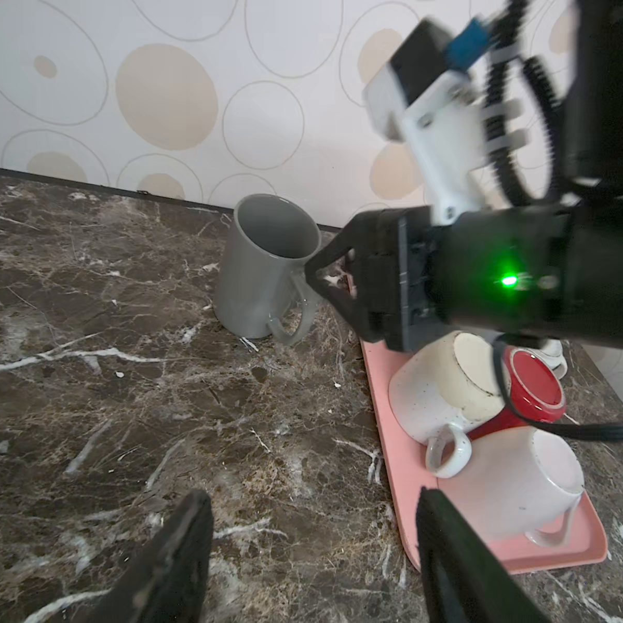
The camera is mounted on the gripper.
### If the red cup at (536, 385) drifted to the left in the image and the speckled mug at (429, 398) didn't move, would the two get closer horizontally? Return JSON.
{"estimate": "yes"}

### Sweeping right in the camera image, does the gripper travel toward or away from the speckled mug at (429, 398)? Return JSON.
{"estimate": "toward"}

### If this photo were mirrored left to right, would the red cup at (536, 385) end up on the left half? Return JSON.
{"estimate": "yes"}

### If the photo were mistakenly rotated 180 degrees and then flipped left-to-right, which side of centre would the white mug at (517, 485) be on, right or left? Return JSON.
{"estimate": "right"}

